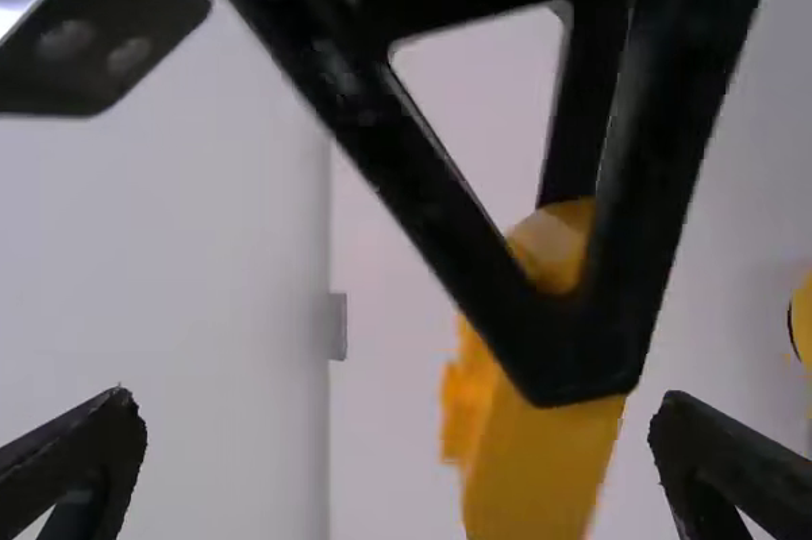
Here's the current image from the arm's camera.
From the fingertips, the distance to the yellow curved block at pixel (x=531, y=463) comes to 2.8 centimetres.
